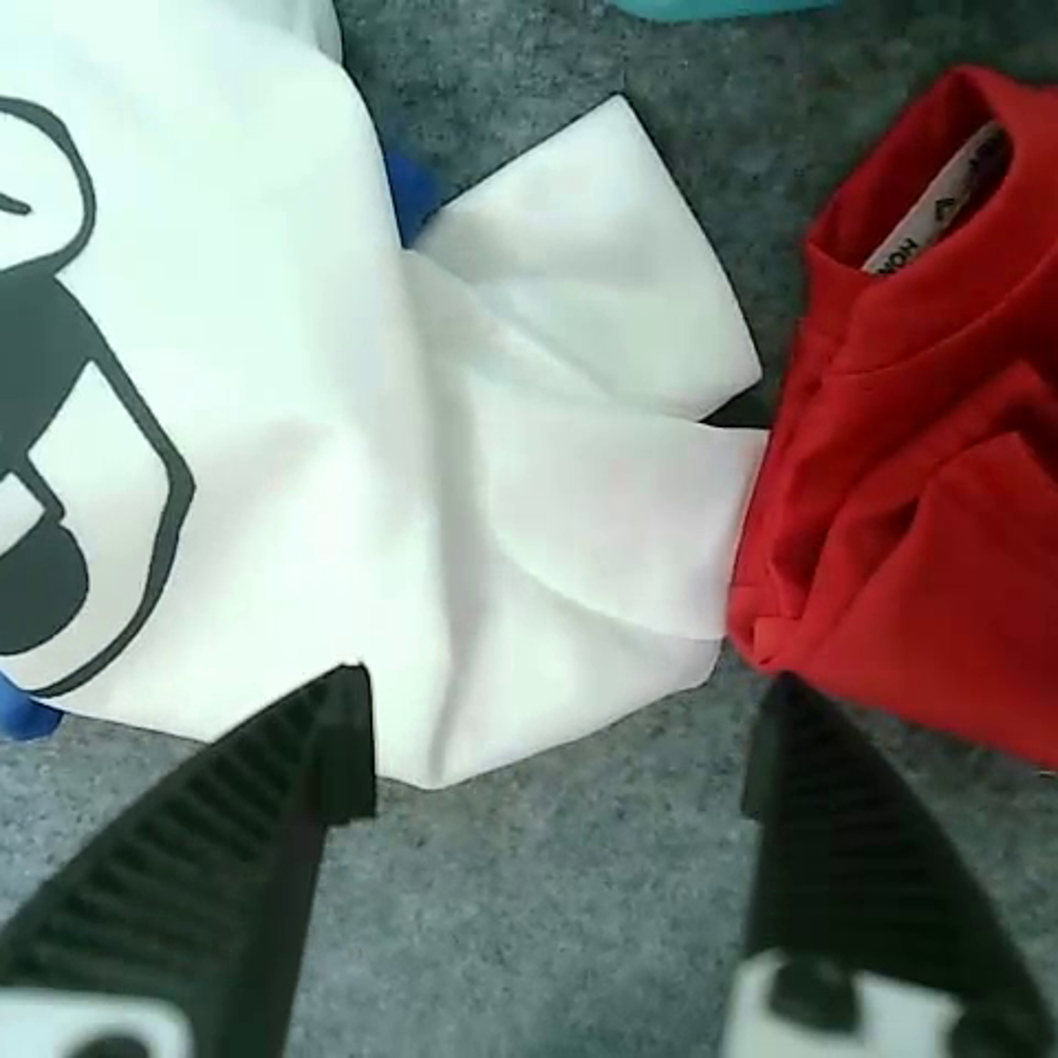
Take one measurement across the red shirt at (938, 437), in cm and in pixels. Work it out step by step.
True span: about 13.0 cm
Endpoints: (938, 82), (938, 726)
Span in pixels = 726 - 82 = 644 px
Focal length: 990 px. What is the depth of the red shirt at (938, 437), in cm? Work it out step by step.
Depth = focal length * true span / span in pixels = 990 * 13.0 / 644 = 20.0 cm
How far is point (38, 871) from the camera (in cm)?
24.9
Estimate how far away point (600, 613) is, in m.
0.207
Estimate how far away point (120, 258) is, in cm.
14.9
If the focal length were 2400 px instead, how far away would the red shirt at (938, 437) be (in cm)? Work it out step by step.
Depth = focal length * true span / span in pixels = 2400 * 13.0 / 644 = 48.4 cm
